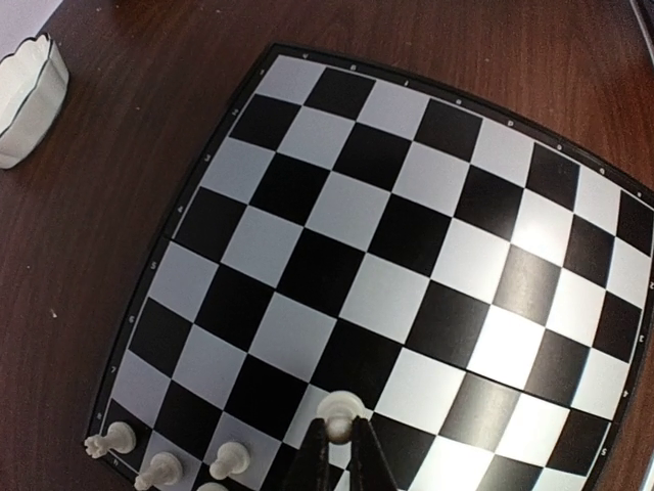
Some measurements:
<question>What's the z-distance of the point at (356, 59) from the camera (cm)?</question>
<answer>18.1 centimeters</answer>
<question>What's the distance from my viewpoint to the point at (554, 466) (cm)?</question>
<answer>12.6 centimeters</answer>
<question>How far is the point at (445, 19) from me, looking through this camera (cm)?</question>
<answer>20.5 centimeters</answer>
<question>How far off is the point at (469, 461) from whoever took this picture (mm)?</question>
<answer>132 millimeters</answer>
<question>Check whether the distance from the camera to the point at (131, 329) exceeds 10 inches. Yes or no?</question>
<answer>no</answer>
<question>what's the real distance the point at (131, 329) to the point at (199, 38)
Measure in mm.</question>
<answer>219 millimeters</answer>
